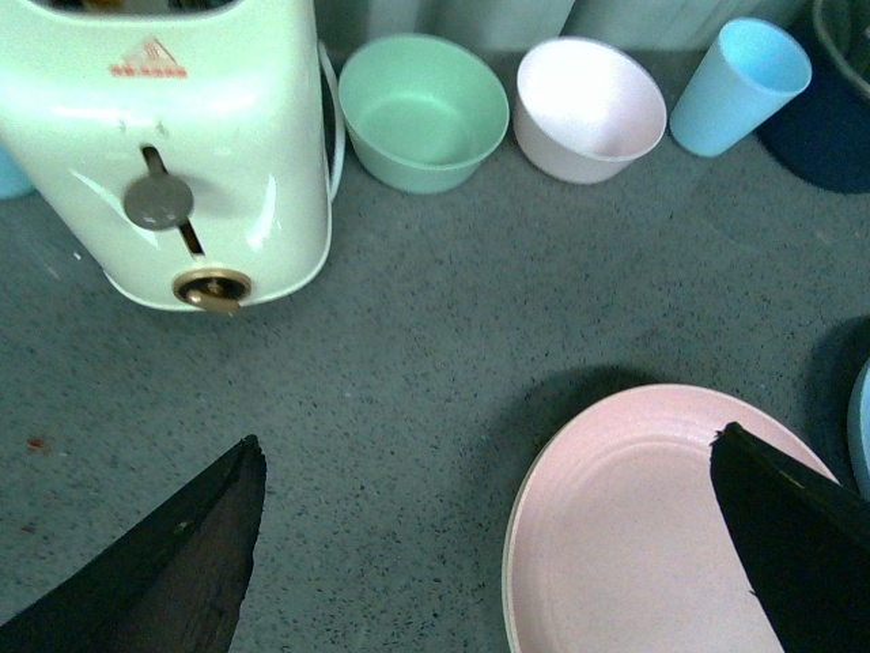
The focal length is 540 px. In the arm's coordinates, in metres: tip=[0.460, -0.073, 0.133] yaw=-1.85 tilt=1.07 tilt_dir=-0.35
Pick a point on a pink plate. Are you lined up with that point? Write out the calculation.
Pink plate: pixel (623, 563)
Going straight down, the gripper lands at: (386, 584)
Offset right in the picture ~ 0.137 m
Offset up in the picture ~ 0.014 m
Picture right, in the arm's axes = (cos(yaw), sin(yaw)) = (cos(-1.85), sin(-1.85)) = (-0.276, -0.961)
Picture up, in the arm's axes = (-sin(yaw), cos(yaw)) = (0.961, -0.276)
Move = offset right * picture right + offset up * picture up = 0.137 * (-0.276, -0.961) + 0.014 * (0.961, -0.276) = (-0.024, -0.136) m
New position = tip + move = (0.460, -0.073) + (-0.024, -0.136) = (0.436, -0.209) m
Length of the move = sqrt((-0.024)**2 + (-0.136)**2) = 0.138 m
Lined up (within 0.02 m)? 0.138 >= 0.02, so no
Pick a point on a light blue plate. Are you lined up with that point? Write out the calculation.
Light blue plate: pixel (859, 402)
Going straight down, the gripper lands at: (386, 584)
Offset right in the picture ~ 0.321 m
Offset up in the picture ~ 0.121 m
Picture right, in the arm's axes = (cos(yaw), sin(yaw)) = (cos(-1.85), sin(-1.85)) = (-0.276, -0.961)
Picture up, in the arm's axes = (-sin(yaw), cos(yaw)) = (0.961, -0.276)
Move = offset right * picture right + offset up * picture up = 0.321 * (-0.276, -0.961) + 0.121 * (0.961, -0.276) = (0.028, -0.342) m
New position = tip + move = (0.460, -0.073) + (0.028, -0.342) = (0.488, -0.415) m
Length of the move = sqrt(0.028**2 + (-0.342)**2) = 0.343 m
Lined up (within 0.02 m)? 0.343 >= 0.02, so no
